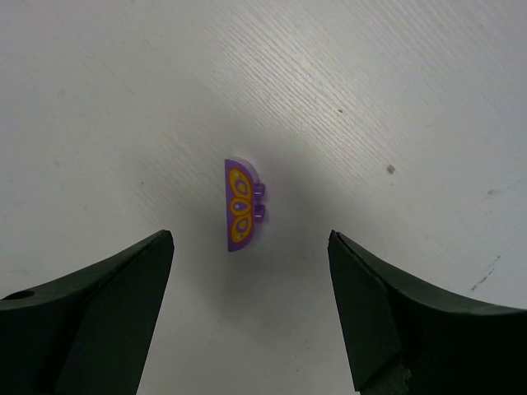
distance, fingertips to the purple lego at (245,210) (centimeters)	6.6
